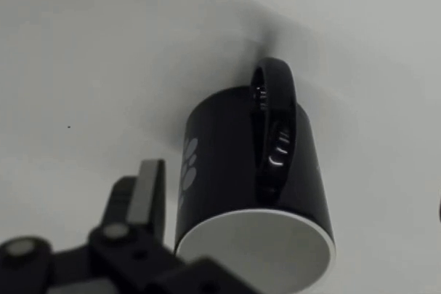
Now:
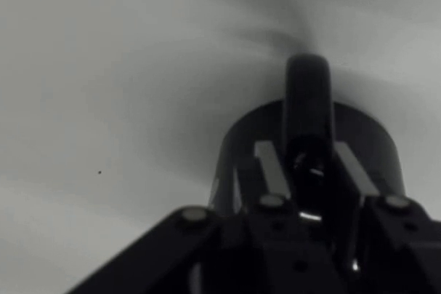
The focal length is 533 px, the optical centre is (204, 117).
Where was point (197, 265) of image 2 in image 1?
on the gripper
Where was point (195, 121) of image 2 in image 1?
[177, 97]
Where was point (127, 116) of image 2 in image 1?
[126, 87]
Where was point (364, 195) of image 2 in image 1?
on the gripper
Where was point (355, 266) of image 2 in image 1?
on the gripper
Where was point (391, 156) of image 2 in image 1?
[313, 137]
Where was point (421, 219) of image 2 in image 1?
on the gripper
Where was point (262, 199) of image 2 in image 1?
on the gripper
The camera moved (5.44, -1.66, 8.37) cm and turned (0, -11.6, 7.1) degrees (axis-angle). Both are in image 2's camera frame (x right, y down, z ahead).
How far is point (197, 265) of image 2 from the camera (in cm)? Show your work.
In image 1: it moves with the camera, so can't triangulate
Depth by eye ~ 10.9 cm
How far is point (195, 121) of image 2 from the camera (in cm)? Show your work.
In image 1: (177, 97)
Lens distortion: small
With the camera's turn undone = (177, 97) rotated by (0, 11.6, -7.1) degrees = (283, 94)
Disparity in x = 283 - 195 = 88 px
Pixels from centre = 283 - 204 = 79 px
Depth = (focal length * move right - pixels from centre * move ahead) / disparity = (533 * 5.44 - 79 * 8.37) / 88 = (2899.52 - 661.23) / 88 = 2238.29 / 88 = 25.4 cm
